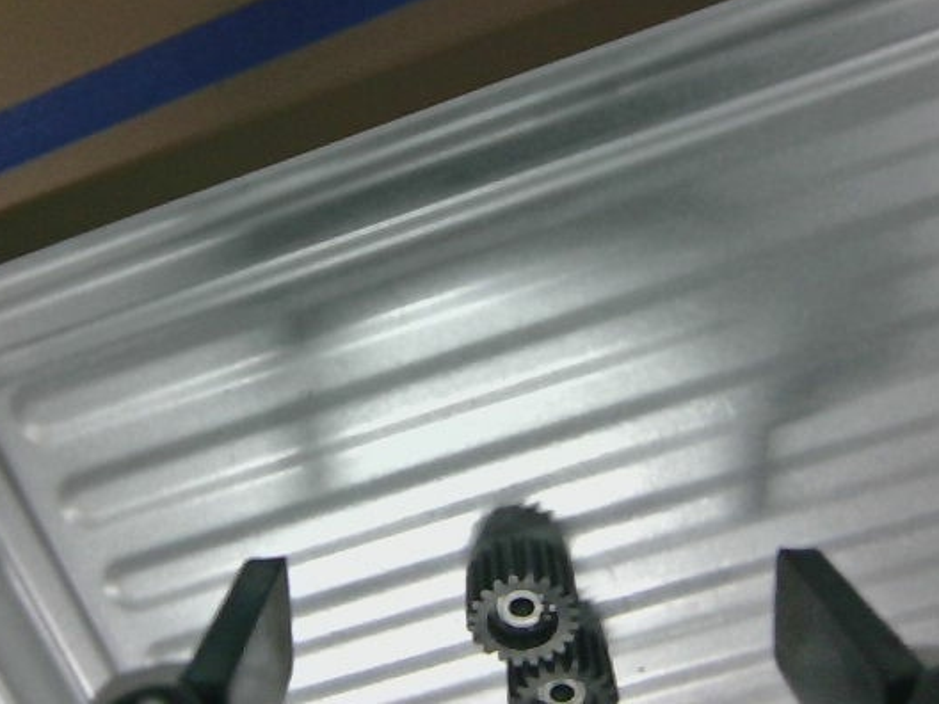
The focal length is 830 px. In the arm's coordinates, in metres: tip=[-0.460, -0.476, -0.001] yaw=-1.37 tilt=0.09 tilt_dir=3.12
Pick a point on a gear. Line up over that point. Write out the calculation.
Gear: at (578, 676)
Spot straight below the gripper: (526, 575)
Offset right in the image ~ 0.010 m
Offset up in the image ~ -0.018 m
Image right, in the arm's axes = (cos(yaw), sin(yaw)) = (cos(-1.37), sin(-1.37)) = (0.199, -0.980)
Image up, in the arm's axes = (-sin(yaw), cos(yaw)) = (0.980, 0.199)
Move = offset right * image right + offset up * image up = 0.010 * (0.199, -0.980) + (-0.018) * (0.980, 0.199) = (-0.016, -0.013) m
New position = tip + move = (-0.460, -0.476) + (-0.016, -0.013) = (-0.476, -0.489) m
Length of the move = sqrt((-0.016)**2 + (-0.013)**2) = 0.021 m
Lined up to begin with (within 0.02 m)? 0.021 >= 0.02, so no
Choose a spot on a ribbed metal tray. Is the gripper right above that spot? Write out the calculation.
Ribbed metal tray: at (685, 287)
Spot straight below the gripper: (526, 575)
Offset right in the image ~ 0.029 m
Offset up in the image ~ 0.056 m
Image right, in the arm's axes = (cos(yaw), sin(yaw)) = (cos(-1.37), sin(-1.37)) = (0.199, -0.980)
Image up, in the arm's axes = (-sin(yaw), cos(yaw)) = (0.980, 0.199)
Move = offset right * image right + offset up * image up = 0.029 * (0.199, -0.980) + 0.056 * (0.980, 0.199) = (0.061, -0.017) m
New position = tip + move = (-0.460, -0.476) + (0.061, -0.017) = (-0.399, -0.493) m
Length of the move = sqrt(0.061**2 + (-0.017)**2) = 0.063 m
Lined up (within 0.02 m)? 0.063 >= 0.02, so no
